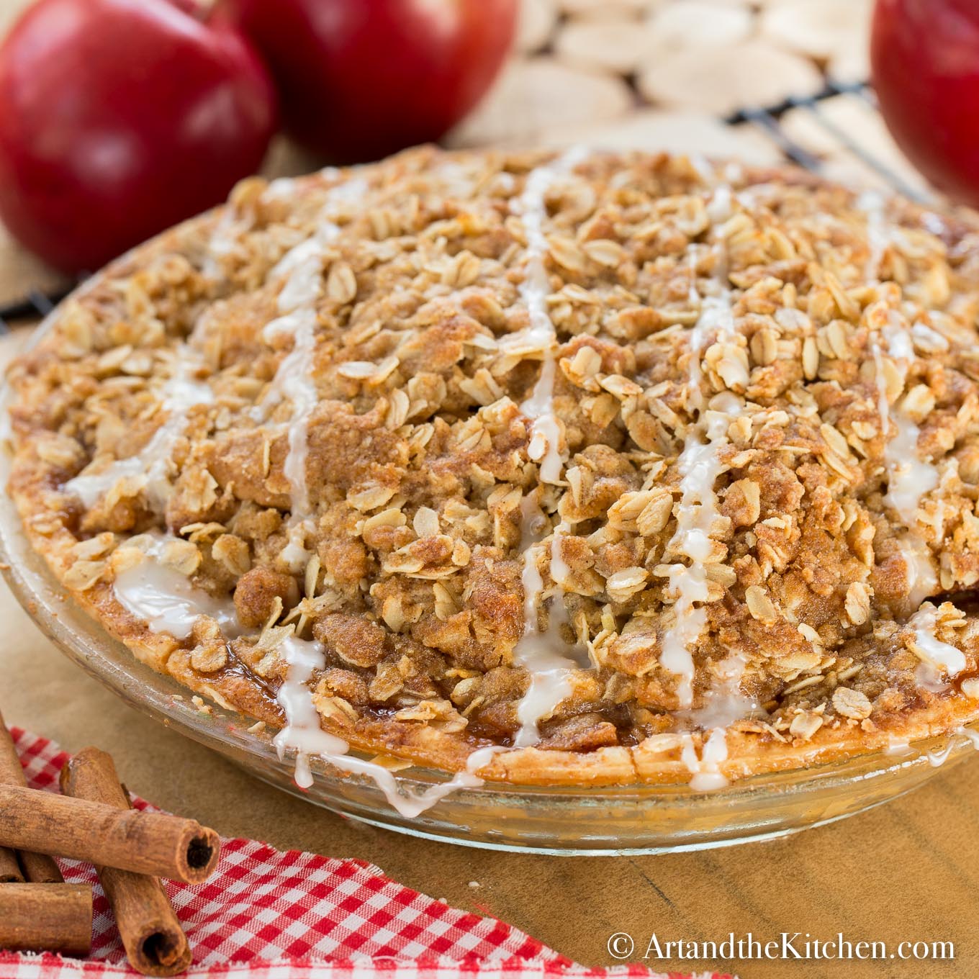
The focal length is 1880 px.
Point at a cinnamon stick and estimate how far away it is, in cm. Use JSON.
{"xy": [129, 887], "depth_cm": 38.8}
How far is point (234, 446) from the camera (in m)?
0.438
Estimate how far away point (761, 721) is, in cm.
39.0
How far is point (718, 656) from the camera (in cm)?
39.8
